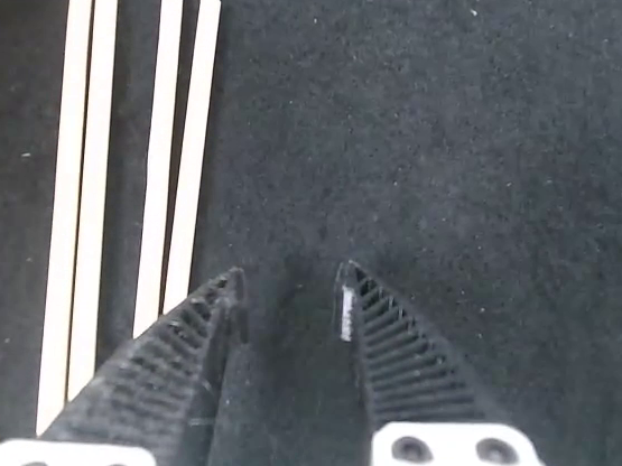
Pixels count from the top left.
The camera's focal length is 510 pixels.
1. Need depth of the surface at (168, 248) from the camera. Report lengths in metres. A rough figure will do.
0.15 metres
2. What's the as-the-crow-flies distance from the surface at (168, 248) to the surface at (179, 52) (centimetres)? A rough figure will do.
6 centimetres
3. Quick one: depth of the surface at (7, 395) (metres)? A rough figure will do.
0.14 metres
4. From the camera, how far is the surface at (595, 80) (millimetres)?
165 millimetres
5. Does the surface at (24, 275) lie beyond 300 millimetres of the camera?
no
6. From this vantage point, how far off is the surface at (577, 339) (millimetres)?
156 millimetres
